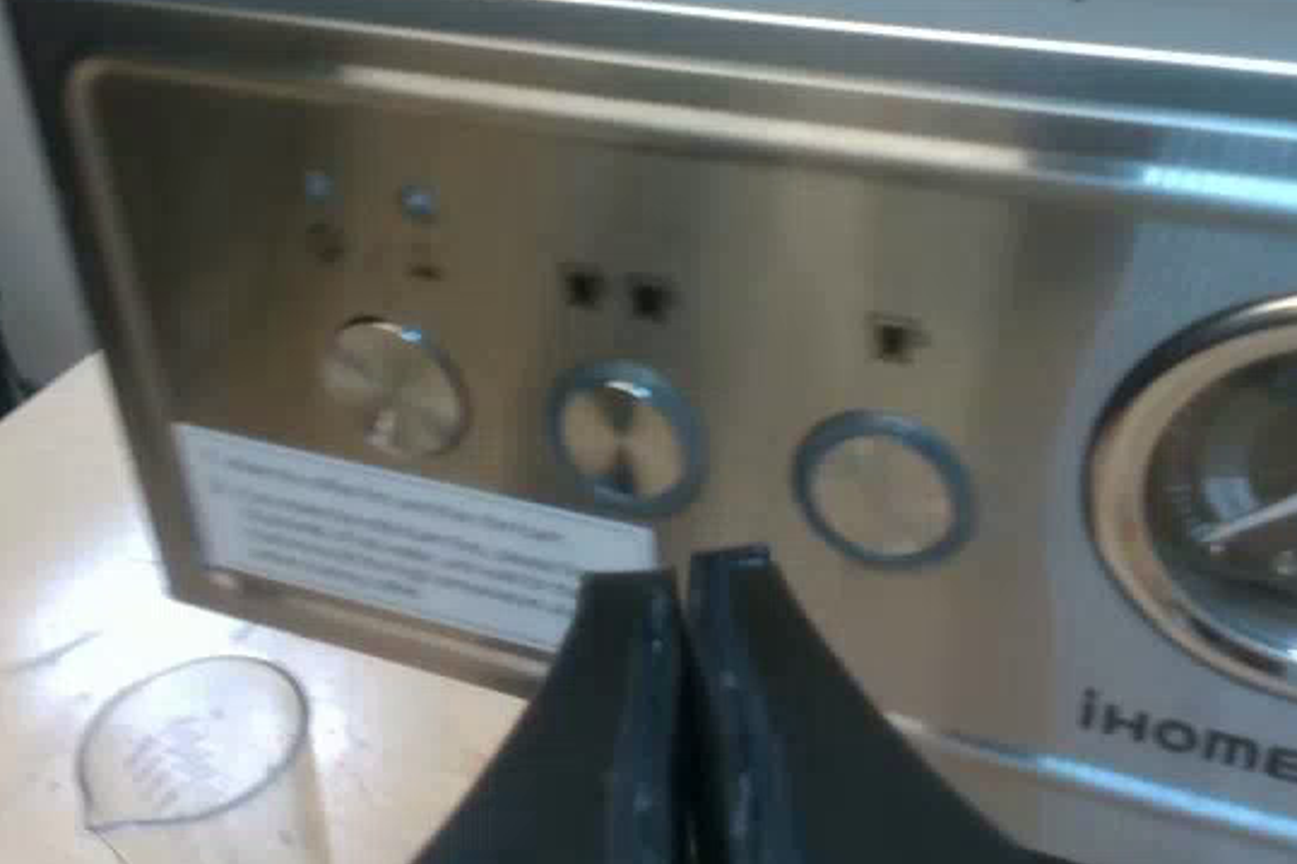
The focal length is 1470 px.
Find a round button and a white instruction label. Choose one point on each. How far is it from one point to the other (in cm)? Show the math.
Round button: at (388, 371), depth ≈ 17.3 cm
White instruction label: at (477, 561), depth ≈ 18.4 cm
Offset in the image plane ≈ 2.6 cm
Depth offset = 18.4 − 17.3 = 1.1 cm
Total distance = √(offset in the image plane² + depth offset²) = √(2.6² + 1.1²) = 2.8 cm
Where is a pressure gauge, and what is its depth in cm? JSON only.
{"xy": [1259, 453], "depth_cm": 14.0}
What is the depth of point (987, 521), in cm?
15.1
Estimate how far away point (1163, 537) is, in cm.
14.5
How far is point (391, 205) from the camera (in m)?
0.160
